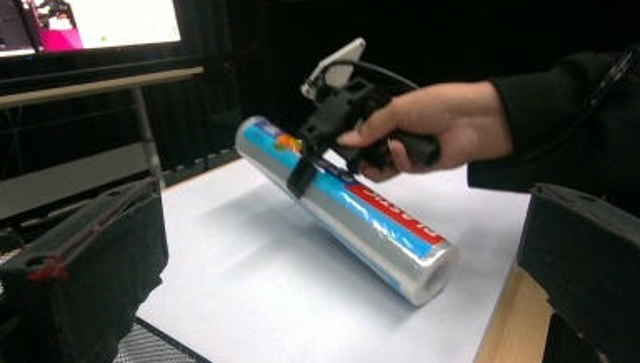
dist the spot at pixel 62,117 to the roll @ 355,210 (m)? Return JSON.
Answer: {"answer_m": 2.12}
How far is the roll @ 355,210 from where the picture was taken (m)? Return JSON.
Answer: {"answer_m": 0.33}
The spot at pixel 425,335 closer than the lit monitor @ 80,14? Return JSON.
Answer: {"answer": true}
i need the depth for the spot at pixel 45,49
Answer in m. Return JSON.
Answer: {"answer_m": 1.55}
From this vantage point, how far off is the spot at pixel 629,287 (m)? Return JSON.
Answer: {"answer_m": 0.07}
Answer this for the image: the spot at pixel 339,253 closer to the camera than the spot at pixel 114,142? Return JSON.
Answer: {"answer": true}
